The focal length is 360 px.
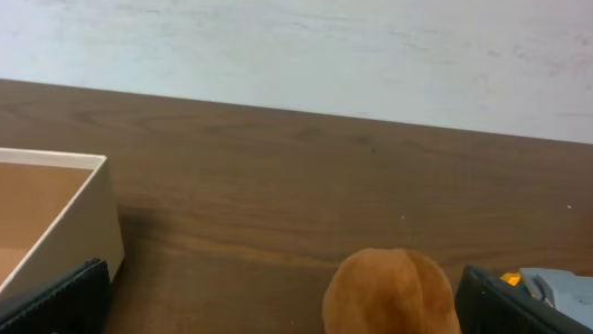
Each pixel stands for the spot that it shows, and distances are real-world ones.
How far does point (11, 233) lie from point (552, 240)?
0.52 meters

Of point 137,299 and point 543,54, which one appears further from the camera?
point 543,54

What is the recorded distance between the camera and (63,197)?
268 millimetres

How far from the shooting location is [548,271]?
25.5 cm

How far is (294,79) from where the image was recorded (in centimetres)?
58.5

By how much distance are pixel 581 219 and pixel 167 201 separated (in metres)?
0.47

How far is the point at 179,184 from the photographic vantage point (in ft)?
1.33

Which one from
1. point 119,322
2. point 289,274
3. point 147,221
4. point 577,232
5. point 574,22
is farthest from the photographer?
point 574,22

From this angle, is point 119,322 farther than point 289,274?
No

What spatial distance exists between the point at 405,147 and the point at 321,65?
18.0 cm

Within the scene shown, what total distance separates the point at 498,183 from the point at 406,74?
0.21m

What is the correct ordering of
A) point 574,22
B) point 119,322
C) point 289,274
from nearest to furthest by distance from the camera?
1. point 119,322
2. point 289,274
3. point 574,22

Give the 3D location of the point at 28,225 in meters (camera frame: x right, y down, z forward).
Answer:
(-0.221, 0.048, 0.286)

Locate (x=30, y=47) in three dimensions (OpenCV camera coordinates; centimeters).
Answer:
(-44.2, -19.8, 57.1)

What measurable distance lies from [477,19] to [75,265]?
57.7 centimetres

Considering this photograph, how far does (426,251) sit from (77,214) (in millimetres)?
301

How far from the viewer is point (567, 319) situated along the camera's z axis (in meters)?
0.07

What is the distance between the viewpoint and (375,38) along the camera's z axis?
0.55 metres

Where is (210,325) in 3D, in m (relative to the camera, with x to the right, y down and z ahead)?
(-0.063, 0.116, 0.265)

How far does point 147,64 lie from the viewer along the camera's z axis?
1.904ft

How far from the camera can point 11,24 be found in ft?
1.81

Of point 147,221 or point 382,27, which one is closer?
point 147,221

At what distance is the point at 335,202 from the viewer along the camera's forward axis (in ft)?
1.34
